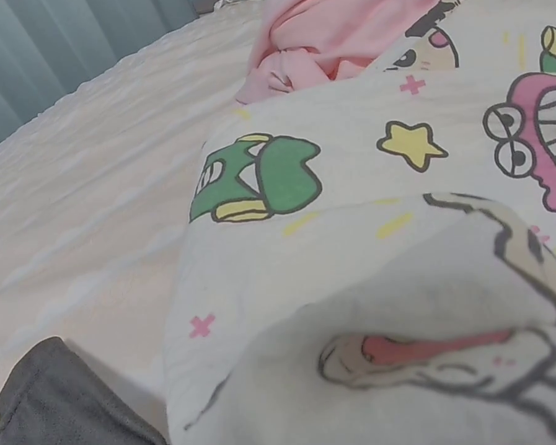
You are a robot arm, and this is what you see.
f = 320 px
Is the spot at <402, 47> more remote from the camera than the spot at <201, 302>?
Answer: Yes
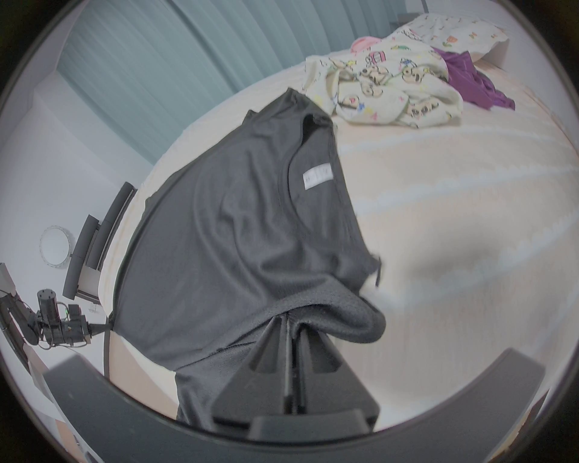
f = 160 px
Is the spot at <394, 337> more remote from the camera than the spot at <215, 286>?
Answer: No
